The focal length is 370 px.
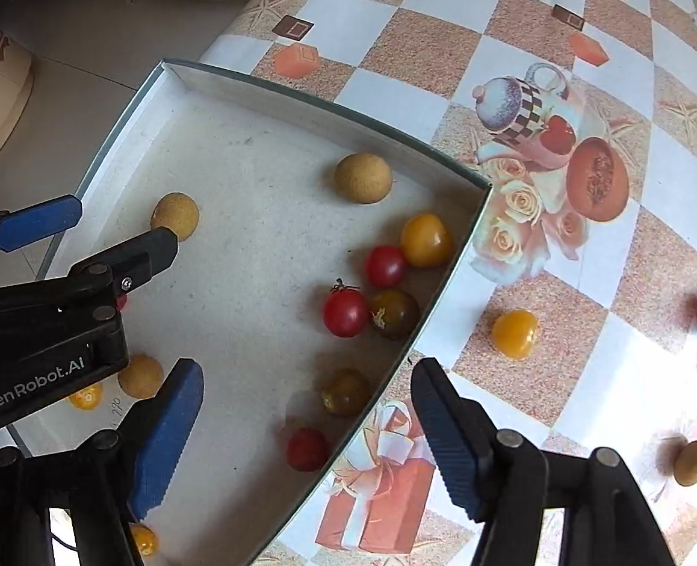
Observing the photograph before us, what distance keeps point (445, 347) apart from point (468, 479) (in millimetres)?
103

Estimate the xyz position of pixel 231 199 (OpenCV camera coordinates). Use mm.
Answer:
(-65, -46, 196)

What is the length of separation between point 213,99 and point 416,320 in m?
0.185

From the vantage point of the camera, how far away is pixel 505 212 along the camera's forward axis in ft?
0.577

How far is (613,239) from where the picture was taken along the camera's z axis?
162mm

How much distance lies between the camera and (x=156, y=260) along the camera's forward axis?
0.443 ft

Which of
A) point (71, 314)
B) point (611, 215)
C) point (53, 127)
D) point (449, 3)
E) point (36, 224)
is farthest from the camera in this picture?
point (53, 127)

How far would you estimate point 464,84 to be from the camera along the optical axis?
19.0 centimetres

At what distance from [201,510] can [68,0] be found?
2781mm

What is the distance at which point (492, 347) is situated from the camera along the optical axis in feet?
0.552

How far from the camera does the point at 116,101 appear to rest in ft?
3.259

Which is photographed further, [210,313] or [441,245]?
[210,313]

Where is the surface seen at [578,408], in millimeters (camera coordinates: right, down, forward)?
(118, 63, 154)

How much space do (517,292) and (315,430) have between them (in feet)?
0.386

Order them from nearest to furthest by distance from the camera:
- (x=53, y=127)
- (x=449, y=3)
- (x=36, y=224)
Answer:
(x=36, y=224), (x=449, y=3), (x=53, y=127)

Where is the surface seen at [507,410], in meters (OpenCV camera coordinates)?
(0.079, 0.062, 0.162)

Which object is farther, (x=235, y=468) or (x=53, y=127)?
(x=53, y=127)

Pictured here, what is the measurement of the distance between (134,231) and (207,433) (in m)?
0.132

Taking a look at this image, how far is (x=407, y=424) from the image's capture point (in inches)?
6.67

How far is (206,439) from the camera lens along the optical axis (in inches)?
7.06

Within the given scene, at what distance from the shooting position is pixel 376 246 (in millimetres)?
168

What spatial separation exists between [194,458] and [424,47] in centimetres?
28.3

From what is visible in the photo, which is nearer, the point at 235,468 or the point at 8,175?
the point at 235,468
